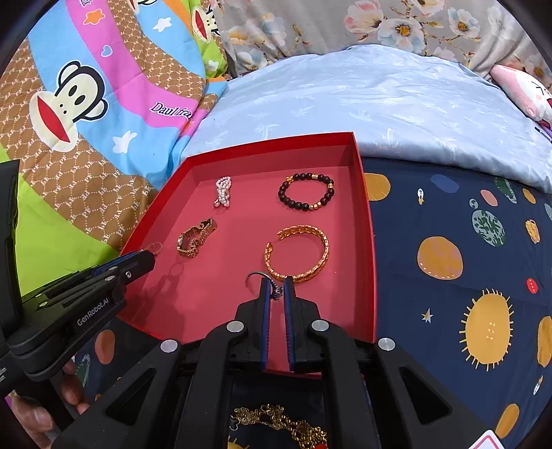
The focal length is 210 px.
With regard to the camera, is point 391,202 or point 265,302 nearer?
point 265,302

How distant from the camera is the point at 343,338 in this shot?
0.227 feet

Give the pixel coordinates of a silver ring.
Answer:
(276, 292)

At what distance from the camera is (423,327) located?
12.1 centimetres

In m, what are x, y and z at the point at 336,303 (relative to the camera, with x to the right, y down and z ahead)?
(0.046, 0.055, 0.155)

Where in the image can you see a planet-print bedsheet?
[449, 225]

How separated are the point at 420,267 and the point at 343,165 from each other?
15.8cm

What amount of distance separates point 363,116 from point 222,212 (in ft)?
0.814

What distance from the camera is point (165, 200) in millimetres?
255

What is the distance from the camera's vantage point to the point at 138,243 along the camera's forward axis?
0.212 meters

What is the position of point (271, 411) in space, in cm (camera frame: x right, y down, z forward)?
(-0.4, 12.7, 11.2)

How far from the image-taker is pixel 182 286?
202 millimetres

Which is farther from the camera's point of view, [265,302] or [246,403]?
[246,403]

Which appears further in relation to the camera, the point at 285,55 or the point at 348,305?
the point at 285,55

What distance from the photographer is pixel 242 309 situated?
0.092m

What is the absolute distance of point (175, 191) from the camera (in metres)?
0.272

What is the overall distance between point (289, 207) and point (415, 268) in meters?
0.143

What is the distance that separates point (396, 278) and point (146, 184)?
353 millimetres

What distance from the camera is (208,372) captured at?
5.3 centimetres
